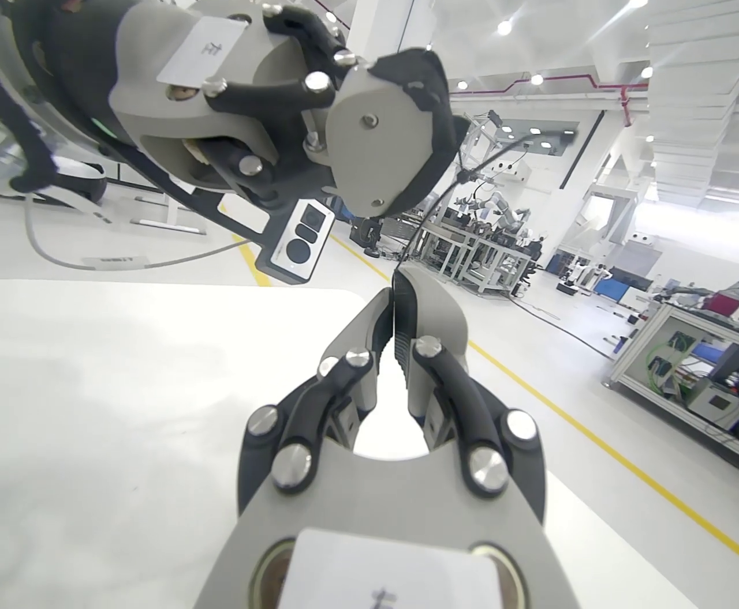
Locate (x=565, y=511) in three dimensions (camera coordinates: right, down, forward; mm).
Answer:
(228, 298, 338)

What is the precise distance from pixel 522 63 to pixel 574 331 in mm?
5110

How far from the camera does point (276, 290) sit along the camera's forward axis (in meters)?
0.580

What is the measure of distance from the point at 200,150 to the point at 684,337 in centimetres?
343.5

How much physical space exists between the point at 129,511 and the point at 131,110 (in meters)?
0.276

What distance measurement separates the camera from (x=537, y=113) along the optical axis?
593.3cm

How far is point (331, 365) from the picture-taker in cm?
8.0

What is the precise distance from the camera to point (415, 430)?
371mm

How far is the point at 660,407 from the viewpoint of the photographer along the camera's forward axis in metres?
2.447

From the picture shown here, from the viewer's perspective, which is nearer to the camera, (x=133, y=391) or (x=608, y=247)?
(x=133, y=391)

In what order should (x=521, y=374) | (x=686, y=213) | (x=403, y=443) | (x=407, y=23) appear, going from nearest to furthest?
(x=403, y=443) < (x=521, y=374) < (x=407, y=23) < (x=686, y=213)

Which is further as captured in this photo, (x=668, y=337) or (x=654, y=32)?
(x=654, y=32)

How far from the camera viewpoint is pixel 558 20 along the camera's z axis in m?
3.952

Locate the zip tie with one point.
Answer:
[465,176]

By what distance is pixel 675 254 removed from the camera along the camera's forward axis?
528.3cm

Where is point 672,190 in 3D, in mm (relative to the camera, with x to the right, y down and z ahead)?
(5842, -1969, 5352)

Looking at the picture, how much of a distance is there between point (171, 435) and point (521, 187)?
23.528 ft

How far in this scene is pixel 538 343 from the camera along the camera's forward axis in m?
2.953
